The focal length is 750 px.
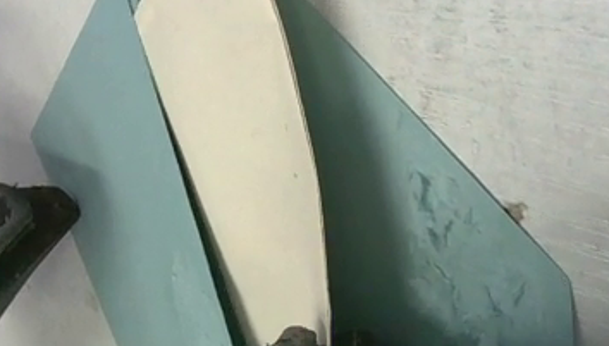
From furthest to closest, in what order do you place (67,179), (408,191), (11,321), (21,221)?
(11,321) → (67,179) → (21,221) → (408,191)

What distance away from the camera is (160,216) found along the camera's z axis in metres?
0.196

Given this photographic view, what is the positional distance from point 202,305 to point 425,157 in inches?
3.49

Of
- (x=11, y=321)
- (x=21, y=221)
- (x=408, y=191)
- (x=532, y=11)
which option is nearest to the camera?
(x=532, y=11)

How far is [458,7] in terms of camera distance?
11.4 cm

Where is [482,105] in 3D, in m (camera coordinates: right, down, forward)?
(0.027, -0.010, 0.114)

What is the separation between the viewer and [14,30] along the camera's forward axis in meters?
0.248

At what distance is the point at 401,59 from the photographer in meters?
0.125

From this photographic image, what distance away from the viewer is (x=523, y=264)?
0.372 ft

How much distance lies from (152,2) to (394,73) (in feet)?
0.237

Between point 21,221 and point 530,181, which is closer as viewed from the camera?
point 530,181

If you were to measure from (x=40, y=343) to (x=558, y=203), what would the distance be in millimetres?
259

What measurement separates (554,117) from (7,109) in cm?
21.8

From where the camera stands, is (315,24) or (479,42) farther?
(315,24)

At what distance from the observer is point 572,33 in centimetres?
10.1

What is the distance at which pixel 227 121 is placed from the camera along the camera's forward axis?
162 mm

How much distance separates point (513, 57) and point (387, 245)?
4.3 cm

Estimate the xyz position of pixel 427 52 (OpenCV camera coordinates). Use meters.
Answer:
(0.020, -0.019, 0.121)

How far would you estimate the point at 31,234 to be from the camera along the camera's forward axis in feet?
0.775

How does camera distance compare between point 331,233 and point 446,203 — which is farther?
point 331,233

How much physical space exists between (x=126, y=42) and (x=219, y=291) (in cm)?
6.6

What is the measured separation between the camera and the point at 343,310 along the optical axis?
5.88 inches

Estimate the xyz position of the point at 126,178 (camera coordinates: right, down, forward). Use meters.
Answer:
(-0.048, 0.002, 0.207)
